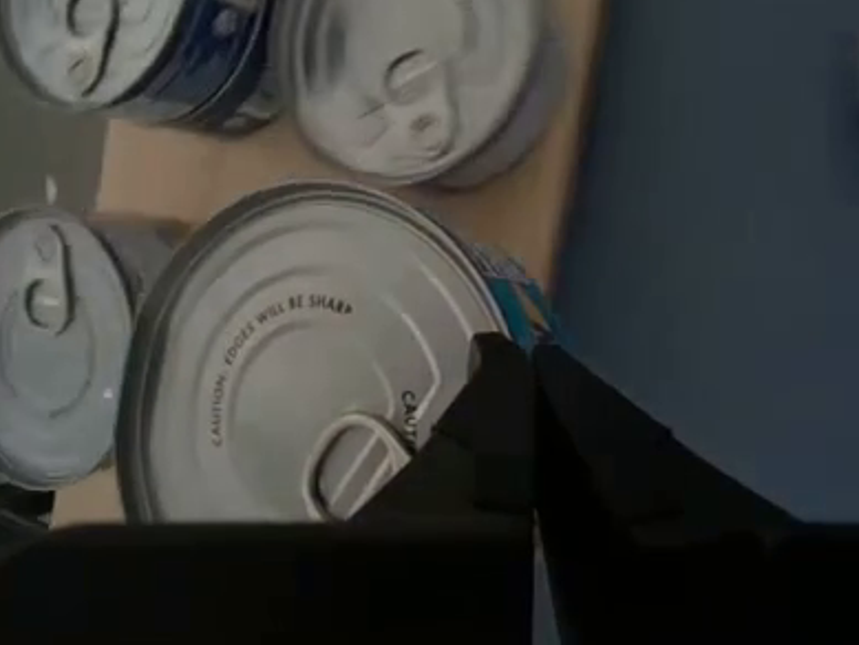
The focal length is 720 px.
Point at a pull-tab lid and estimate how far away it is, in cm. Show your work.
Pixel: (38, 299)
Edge pixels: (11, 479), (58, 211)
Size in the image = √((58 - 11)² + (479 - 211)²) = 272 px
Real size ≈ 8.5 cm
Depth = focal length · real size / size in the image = 720 · 8.5 / 272 = 22.5 cm
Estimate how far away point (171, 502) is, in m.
0.130
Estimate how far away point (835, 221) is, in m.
0.222
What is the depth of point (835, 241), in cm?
22.2
